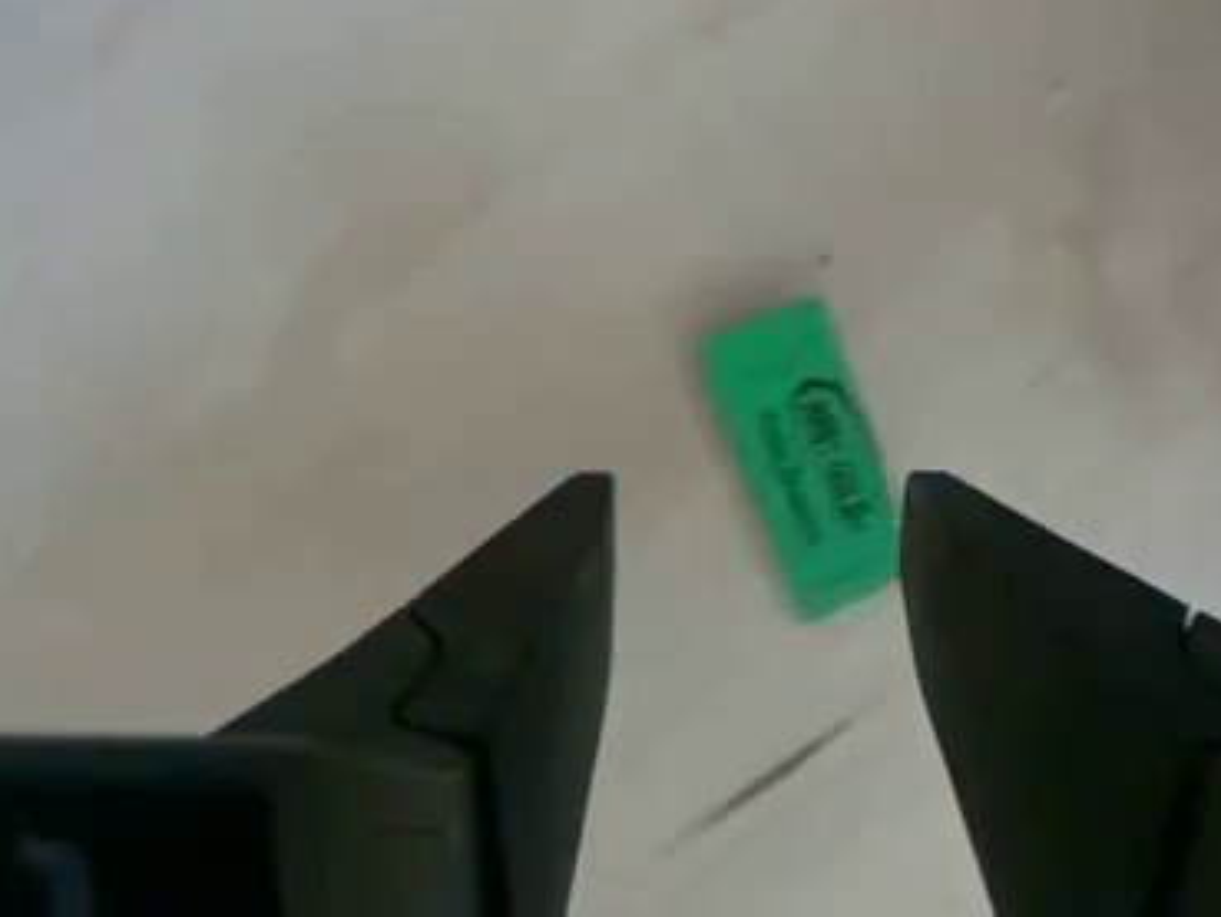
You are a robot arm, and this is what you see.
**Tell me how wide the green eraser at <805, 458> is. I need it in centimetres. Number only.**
2.1

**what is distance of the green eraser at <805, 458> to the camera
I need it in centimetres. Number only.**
16.0

